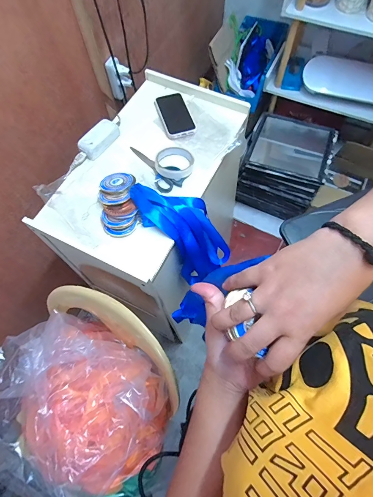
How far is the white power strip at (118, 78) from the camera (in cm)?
86.6
